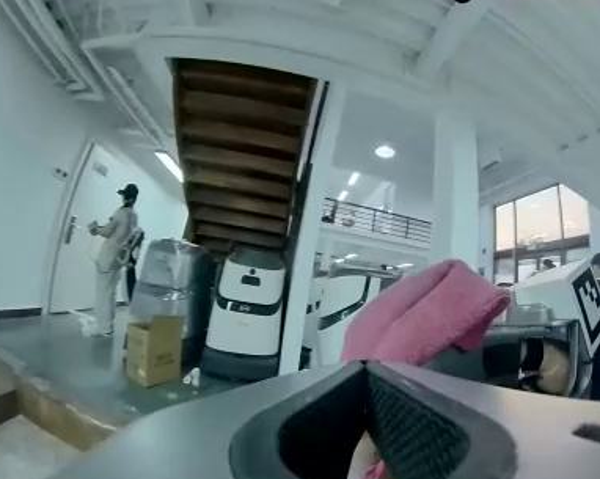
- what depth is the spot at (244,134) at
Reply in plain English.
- It's 2.33 metres away.
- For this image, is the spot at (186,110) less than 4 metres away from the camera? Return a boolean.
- True
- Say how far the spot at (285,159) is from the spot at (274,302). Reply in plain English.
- That's roughly 1.48 metres.
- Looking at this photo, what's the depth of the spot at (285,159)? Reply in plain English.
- It's roughly 2.53 metres from the lens.
